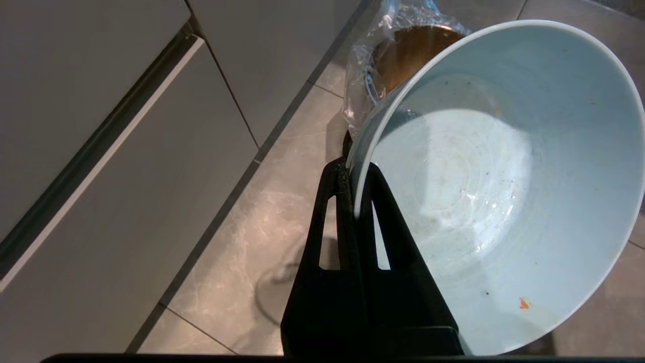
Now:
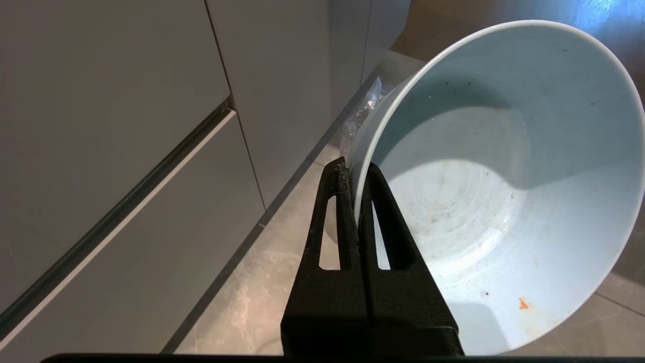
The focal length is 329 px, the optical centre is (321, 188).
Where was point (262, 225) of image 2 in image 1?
[257, 161]
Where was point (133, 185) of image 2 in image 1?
[68, 158]
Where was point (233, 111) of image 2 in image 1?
[200, 38]
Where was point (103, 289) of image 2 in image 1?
[64, 273]
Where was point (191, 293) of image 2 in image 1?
[181, 247]
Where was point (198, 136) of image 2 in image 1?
[153, 80]
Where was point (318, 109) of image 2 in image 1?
[318, 22]
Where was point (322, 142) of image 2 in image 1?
[323, 63]
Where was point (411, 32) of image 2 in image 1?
out of view
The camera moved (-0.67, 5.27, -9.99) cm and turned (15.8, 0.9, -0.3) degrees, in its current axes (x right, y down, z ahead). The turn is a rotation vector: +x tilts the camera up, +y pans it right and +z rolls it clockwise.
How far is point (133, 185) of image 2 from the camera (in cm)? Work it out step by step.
In image 1: (68, 158)
Lens distortion: small
Without the rotation = (68, 158) rotated by (-15.8, -0.9, 0.3) degrees = (56, 248)
Shift in x = 56 − 133 = -77 px
Pixels from centre = 56 − 321 = -265 px
Depth = (focal length × move right − pixels from centre × move ahead) / shift = (329 × (-0.67) − (-265) × (-9.99)) / (-77) = (-220.43 − 2647.35) / (-77) = -2867.78 / (-77) = 37.2 cm
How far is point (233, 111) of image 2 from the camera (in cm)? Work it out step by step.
In image 1: (200, 38)
Lens distortion: small
Without the rotation = (200, 38) rotated by (-15.8, -0.9, 0.3) degrees = (205, 137)
Shift in x = 205 − 233 = -28 px
Pixels from centre = 205 − 321 = -116 px
Depth = (focal length × move right − pixels from centre × move ahead) / shift = (329 × (-0.67) − (-116) × (-9.99)) / (-28) = (-220.43 − 1158.84) / (-28) = -1379.27 / (-28) = 49.3 cm
